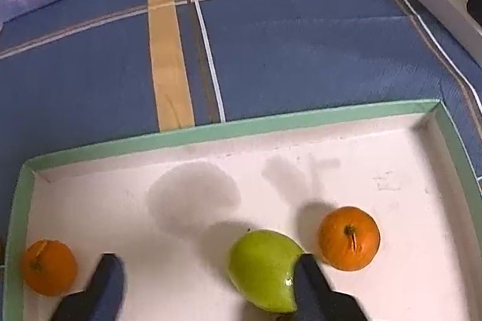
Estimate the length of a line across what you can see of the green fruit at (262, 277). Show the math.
Physical size ≈ 4.0 cm
Edge pixels: (259, 307), (268, 230)
Size in pixels = √((268 − 259)² + (307 − 230)²) = 78 px
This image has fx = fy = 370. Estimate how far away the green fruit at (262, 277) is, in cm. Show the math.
Depth = focal length × physical size / size in pixels = 370 × 4.0 / 78 = 19.0 cm
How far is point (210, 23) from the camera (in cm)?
29.6
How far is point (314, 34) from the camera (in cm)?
27.7
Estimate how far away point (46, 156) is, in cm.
23.1
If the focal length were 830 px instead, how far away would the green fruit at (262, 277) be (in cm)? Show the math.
Depth = focal length × physical size / size in pixels = 830 × 4.0 / 78 = 42.6 cm
